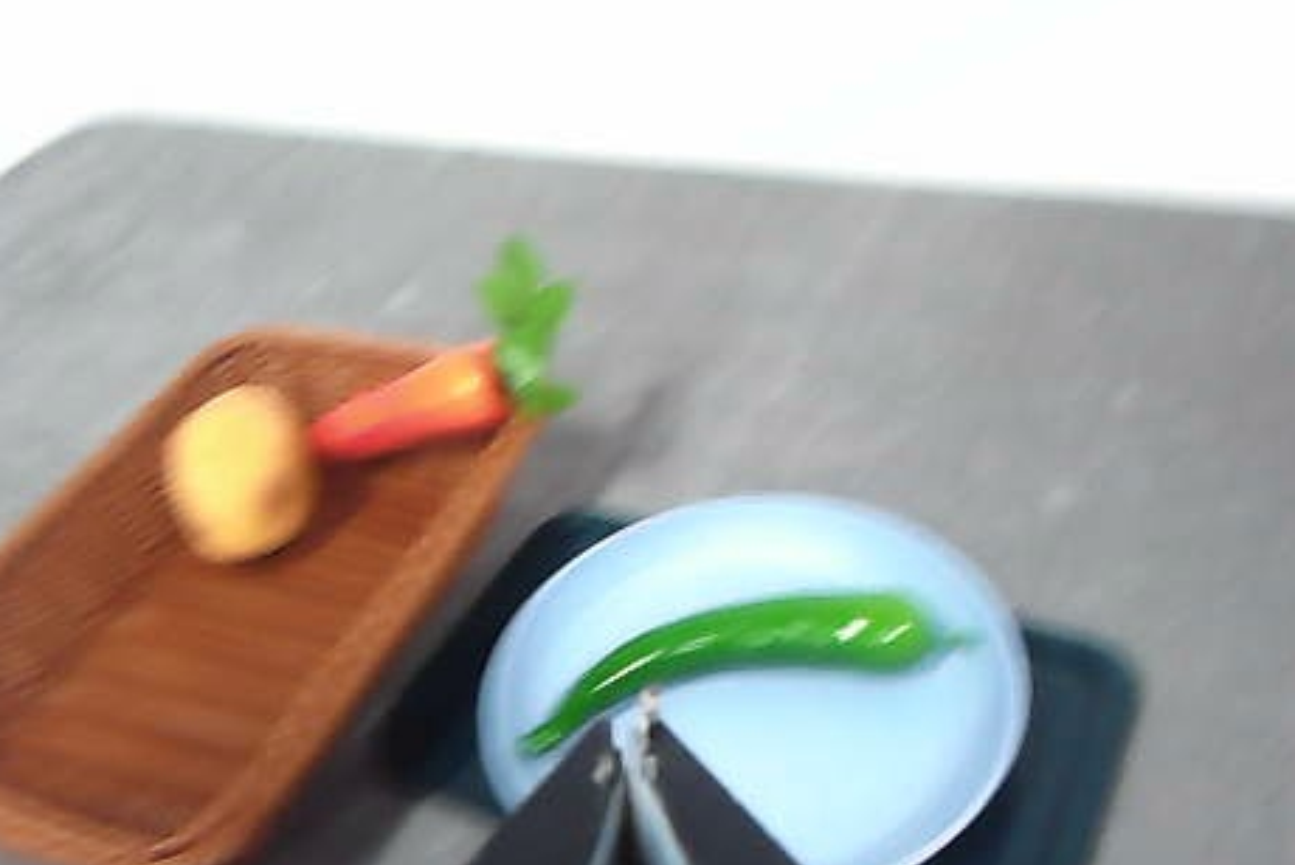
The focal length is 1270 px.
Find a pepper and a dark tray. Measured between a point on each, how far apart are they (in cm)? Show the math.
Pepper: pixel (744, 649), depth: about 48.9 cm
Dark tray: pixel (1048, 824), depth: about 44.0 cm
Gap in the image plane: about 11.4 cm
Depth gap = 48.9 - 44.0 = 4.9 cm
Straight-line distance = sqrt(gap in the image plane^2 + depth gap^2) = sqrt(11.4^2 + 4.9^2) = 12.4 cm
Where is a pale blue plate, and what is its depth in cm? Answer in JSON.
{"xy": [916, 798], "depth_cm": 44.7}
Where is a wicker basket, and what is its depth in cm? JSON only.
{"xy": [46, 714], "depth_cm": 53.6}
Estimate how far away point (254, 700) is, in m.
0.522
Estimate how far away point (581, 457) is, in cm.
62.9
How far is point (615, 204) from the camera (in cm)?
81.0
